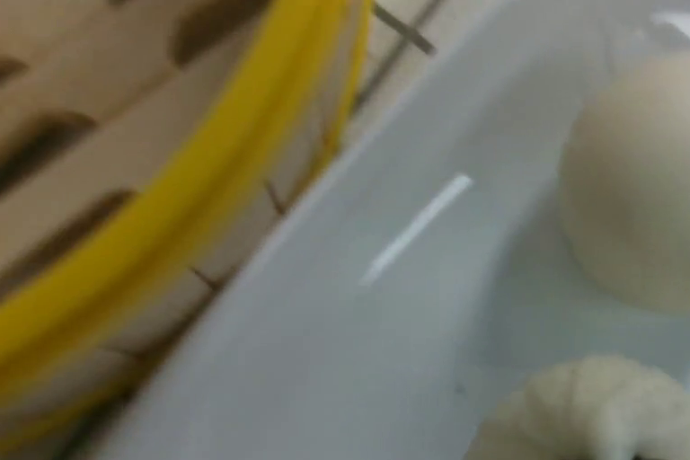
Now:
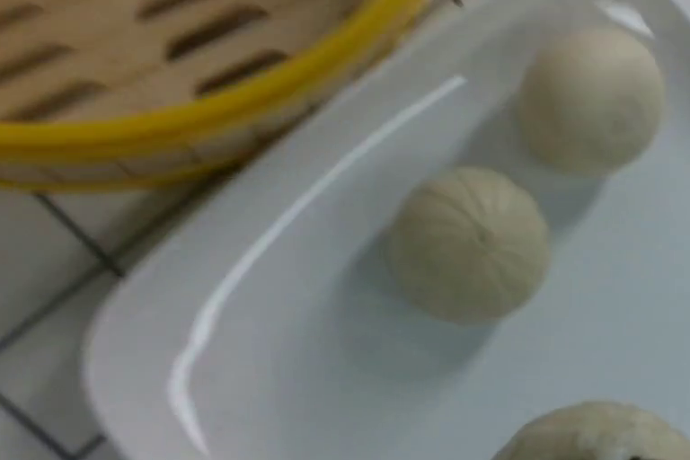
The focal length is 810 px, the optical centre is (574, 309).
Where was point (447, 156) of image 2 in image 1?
[454, 305]
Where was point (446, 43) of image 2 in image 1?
[427, 124]
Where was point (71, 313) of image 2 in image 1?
out of view
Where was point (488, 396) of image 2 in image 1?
out of view
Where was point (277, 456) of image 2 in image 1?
out of view
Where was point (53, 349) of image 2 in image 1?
out of view
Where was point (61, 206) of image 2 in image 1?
out of view
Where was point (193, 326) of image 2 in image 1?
out of view
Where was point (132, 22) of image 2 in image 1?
out of view
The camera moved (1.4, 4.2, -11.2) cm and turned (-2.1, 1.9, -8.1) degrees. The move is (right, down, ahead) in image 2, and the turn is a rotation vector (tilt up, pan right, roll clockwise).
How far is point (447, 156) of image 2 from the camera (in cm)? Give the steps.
Match in image 1: (454, 305)
Lens distortion: small
With the camera's turn undone = (454, 305) rotated by (2.1, -1.9, 8.1) degrees = (430, 256)
Shift in y = 256 - 156 = 100 px
Pixels from centre = 256 - 309 = -53 px
Depth = (focal length × move down - pixels from centre × move ahead) / shift = (810 × 4.2 - (-53) × (-11.2)) / 100 = (3402 - 593.6) / 100 = 2808.4 / 100 = 28.1 cm
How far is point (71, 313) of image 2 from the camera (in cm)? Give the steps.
Match in image 1: out of view, so can't triangulate
Estimated depth ≈ 24.9 cm
